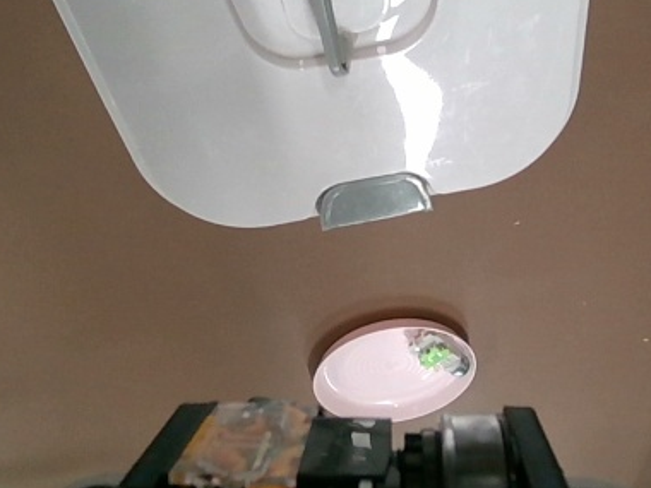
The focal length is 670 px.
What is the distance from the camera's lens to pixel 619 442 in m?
0.959

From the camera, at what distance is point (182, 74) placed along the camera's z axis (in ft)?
1.024

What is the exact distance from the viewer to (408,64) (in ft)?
1.036

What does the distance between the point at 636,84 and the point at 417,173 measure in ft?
0.863

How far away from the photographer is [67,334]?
672 mm

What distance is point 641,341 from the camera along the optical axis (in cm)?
77.5

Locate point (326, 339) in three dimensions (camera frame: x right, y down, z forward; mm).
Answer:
(3, 101, 716)

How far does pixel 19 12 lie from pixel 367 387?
1.708ft

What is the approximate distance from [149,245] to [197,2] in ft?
1.109

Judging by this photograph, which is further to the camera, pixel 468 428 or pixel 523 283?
pixel 523 283

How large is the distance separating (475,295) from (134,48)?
0.473 metres

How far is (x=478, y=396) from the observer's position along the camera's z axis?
825 millimetres

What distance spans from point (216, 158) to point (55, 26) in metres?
0.182

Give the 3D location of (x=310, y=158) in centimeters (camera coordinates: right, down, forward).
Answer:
(-0.7, -4.6, 35.2)

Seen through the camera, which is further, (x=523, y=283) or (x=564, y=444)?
(x=564, y=444)

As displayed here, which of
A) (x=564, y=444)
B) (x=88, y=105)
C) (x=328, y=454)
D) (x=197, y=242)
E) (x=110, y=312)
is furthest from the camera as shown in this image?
(x=564, y=444)

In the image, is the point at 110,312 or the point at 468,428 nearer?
the point at 468,428

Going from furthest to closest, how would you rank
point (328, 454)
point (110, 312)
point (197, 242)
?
point (110, 312)
point (197, 242)
point (328, 454)

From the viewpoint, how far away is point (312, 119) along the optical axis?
33.5cm

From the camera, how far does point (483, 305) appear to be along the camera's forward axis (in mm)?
697

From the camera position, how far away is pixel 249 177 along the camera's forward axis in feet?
1.175

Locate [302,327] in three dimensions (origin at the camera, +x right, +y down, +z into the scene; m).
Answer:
(-0.022, 0.086, 0.698)

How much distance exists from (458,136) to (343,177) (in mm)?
66
